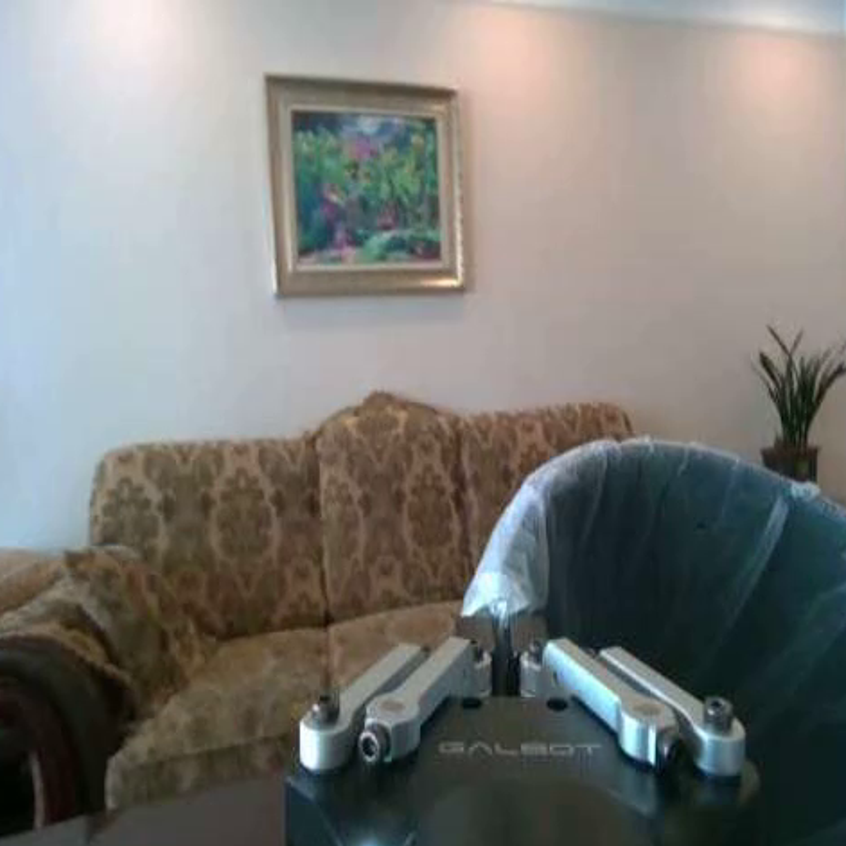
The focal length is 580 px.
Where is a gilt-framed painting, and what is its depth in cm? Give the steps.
Location: (365, 153)
Opposite edges: (271, 186), (458, 179)
Size in pixels = √((458 - 271)² + (186 - 179)²) = 187 px
Physical size ≈ 77.3 cm
Distance = focal length · physical size / size in pixels = 580 · 77.3 / 187 = 239.8 cm
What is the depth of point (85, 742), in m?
1.353
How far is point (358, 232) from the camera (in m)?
2.430
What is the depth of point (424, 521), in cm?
217.6
